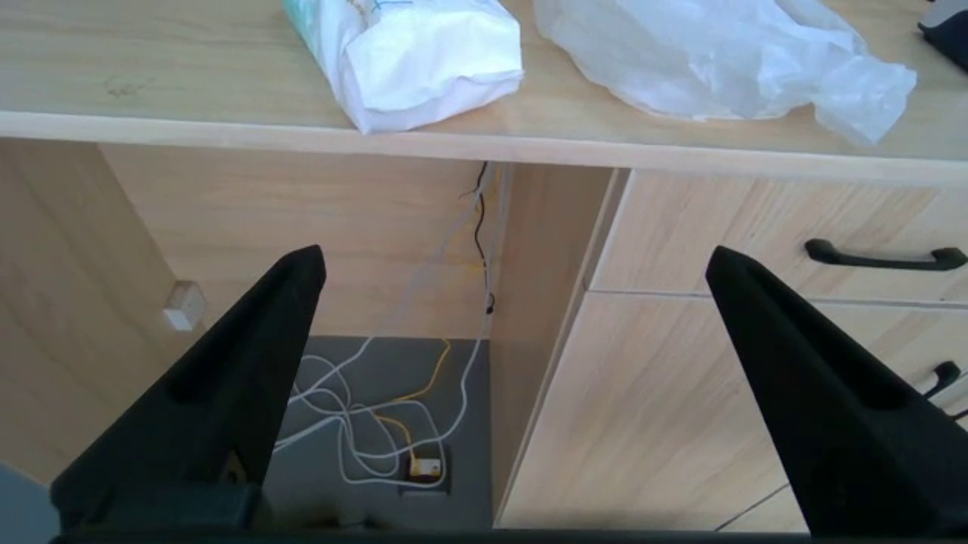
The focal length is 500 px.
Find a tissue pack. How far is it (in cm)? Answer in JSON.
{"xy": [409, 53], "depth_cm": 28.2}
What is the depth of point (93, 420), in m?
0.90
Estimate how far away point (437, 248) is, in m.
1.08
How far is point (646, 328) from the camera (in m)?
0.47
